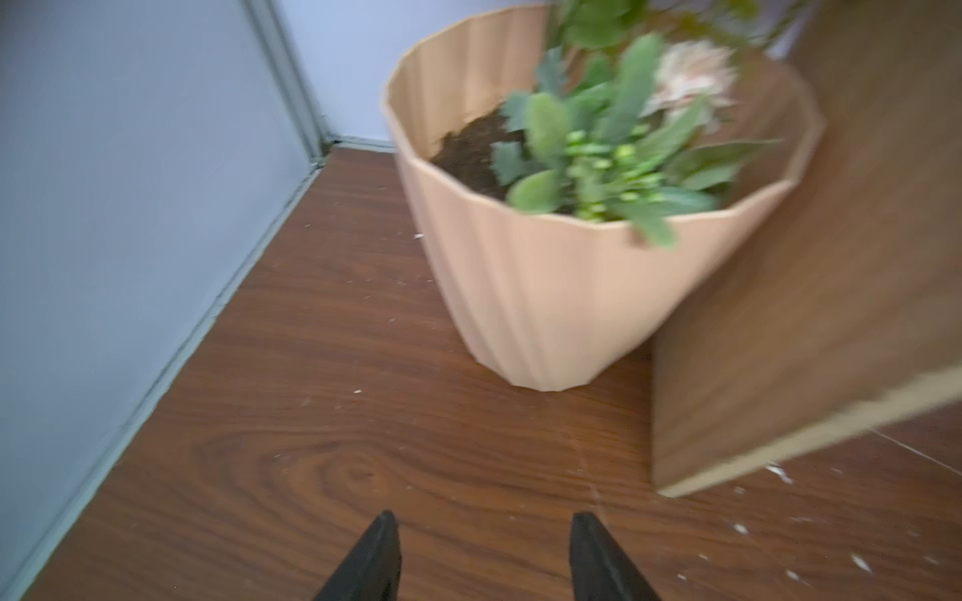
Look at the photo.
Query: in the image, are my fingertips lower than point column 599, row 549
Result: No.
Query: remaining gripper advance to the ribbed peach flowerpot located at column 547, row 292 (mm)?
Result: 84 mm along the approach axis.
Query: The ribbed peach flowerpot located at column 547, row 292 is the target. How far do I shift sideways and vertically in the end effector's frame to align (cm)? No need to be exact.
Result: Move 3 cm right and 3 cm up.
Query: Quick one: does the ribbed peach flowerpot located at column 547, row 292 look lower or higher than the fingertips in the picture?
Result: In the picture, the ribbed peach flowerpot located at column 547, row 292 appears higher than the fingertips.
